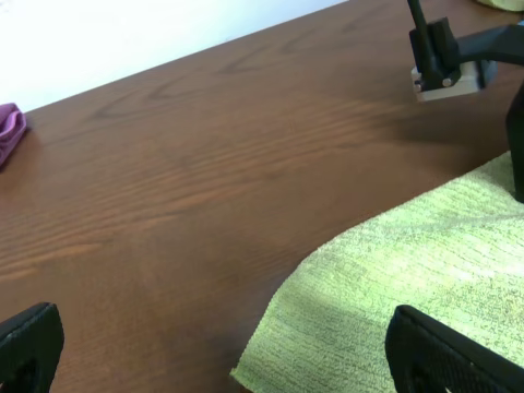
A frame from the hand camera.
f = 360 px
1. How far does the hand need to go straight ahead to be even with the green cloth at (460, 255)? Roughly is fine.
Around 12 cm.
2. How much lateral travel brings the tool tip in line with the green cloth at (460, 255)? Roughly is fine.
Right: 16 cm.
